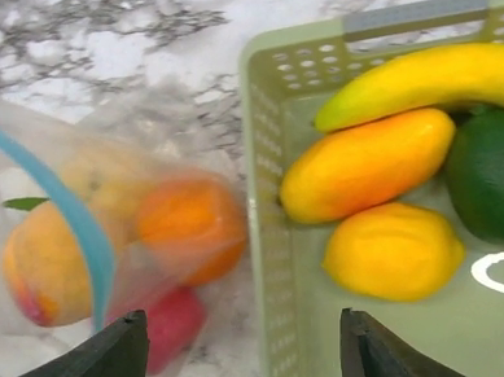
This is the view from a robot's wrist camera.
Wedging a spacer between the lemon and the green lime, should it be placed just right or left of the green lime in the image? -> left
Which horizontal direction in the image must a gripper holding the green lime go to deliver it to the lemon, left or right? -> left
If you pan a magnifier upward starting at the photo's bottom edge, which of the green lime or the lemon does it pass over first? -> the lemon
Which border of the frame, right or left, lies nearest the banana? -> right
